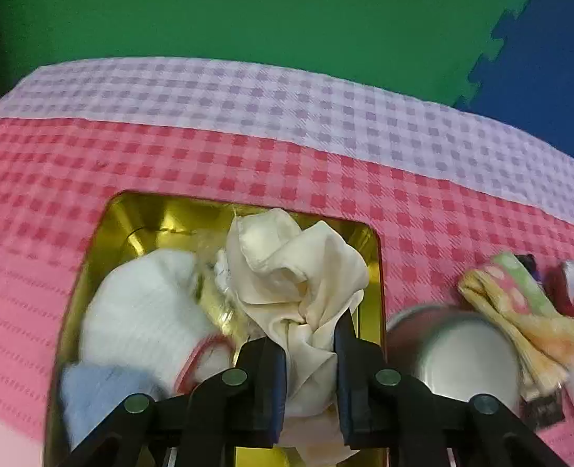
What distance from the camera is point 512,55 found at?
0.946 ft

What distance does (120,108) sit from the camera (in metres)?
0.296

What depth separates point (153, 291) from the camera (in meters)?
0.171

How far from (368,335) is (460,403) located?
96 mm

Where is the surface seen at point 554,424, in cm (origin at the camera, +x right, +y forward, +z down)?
(21.8, 16.1, 16.1)

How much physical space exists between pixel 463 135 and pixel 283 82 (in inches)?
8.86

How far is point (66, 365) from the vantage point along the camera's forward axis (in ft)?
0.441

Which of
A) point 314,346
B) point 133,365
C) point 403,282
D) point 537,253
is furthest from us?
point 537,253

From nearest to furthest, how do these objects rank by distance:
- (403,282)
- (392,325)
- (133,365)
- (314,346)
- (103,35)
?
(314,346) < (133,365) < (392,325) < (403,282) < (103,35)

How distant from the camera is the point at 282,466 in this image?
5.36 inches

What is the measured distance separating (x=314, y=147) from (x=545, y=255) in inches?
10.77

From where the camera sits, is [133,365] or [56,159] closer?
[133,365]

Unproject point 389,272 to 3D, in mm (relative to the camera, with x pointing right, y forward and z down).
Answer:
(77, 236, 30)

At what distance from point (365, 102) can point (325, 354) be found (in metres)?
0.317

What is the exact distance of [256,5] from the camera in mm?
299

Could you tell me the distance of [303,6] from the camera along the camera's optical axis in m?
0.295

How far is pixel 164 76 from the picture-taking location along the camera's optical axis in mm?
329

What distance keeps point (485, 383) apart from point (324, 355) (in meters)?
0.133

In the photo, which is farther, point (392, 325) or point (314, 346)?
point (392, 325)

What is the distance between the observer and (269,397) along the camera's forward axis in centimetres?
7.7

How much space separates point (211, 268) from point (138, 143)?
6.57 inches

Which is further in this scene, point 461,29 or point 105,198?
point 461,29

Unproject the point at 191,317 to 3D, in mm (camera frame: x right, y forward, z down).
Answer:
(-53, 168, 45)
